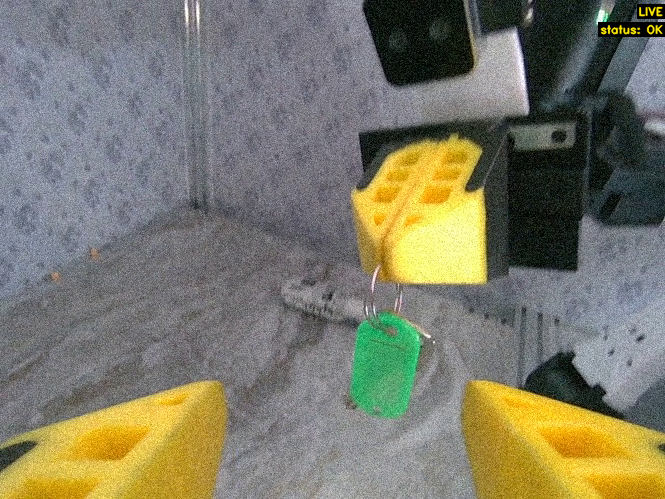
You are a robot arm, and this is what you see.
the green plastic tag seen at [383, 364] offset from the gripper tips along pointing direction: 3.6 centimetres.
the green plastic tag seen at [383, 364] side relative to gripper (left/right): Right.
